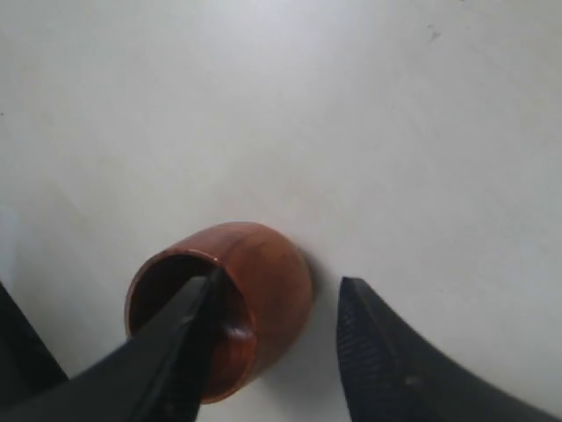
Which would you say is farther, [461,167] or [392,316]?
[461,167]

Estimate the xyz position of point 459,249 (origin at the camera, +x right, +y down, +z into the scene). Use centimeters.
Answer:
(8.9, 2.8, 21.4)

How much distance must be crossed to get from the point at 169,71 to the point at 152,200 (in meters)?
0.08

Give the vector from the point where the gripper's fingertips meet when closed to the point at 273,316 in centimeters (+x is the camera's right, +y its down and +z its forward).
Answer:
(-0.2, 2.0, 6.1)

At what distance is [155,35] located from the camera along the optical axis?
28.0 cm

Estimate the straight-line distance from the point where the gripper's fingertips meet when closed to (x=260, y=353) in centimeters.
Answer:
6.3

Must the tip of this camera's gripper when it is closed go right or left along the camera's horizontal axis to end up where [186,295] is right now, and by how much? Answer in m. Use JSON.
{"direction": "left", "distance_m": 0.021}

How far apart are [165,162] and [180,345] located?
21.0 cm

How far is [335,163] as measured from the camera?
0.777ft

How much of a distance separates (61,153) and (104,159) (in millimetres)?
40

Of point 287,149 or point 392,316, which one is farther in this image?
point 287,149

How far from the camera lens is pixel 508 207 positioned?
0.21 metres

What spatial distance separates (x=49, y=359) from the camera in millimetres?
326

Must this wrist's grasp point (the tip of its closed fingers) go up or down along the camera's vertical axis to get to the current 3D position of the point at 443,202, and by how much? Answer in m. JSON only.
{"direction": "up", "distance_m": 0.027}

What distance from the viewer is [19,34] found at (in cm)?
32.7

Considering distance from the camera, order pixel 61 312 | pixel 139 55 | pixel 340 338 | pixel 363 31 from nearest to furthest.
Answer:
pixel 340 338, pixel 363 31, pixel 139 55, pixel 61 312

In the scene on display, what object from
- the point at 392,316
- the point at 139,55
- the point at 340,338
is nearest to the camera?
the point at 392,316

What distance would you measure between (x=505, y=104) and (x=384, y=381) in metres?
0.17

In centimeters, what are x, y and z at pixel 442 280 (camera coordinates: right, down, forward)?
(8.1, 4.4, 21.8)

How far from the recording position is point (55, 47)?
31.3 centimetres

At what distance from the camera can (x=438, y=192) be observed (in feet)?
0.71

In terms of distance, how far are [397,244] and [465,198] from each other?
1.60 inches

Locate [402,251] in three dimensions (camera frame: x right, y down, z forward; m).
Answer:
(0.064, 0.031, 0.225)

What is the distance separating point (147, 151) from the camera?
285 mm

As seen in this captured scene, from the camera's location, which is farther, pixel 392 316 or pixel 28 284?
pixel 28 284

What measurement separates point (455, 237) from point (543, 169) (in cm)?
4.9

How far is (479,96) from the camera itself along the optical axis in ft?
0.69
